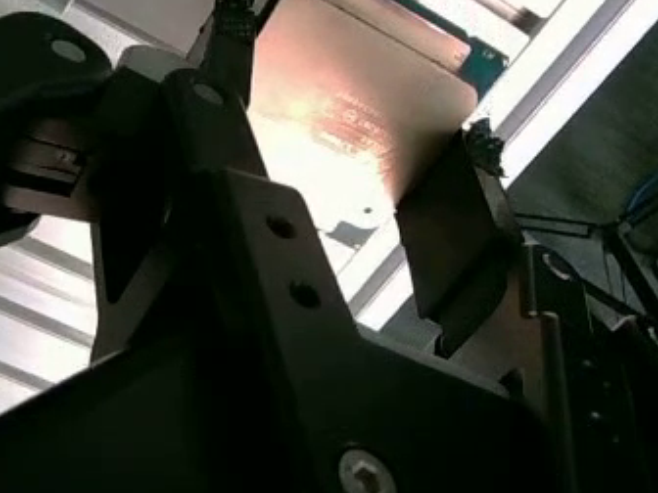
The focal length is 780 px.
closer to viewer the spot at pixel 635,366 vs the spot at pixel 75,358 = spot at pixel 635,366
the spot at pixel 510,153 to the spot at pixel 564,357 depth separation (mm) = 234
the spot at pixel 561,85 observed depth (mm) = 311
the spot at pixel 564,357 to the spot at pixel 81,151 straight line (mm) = 66
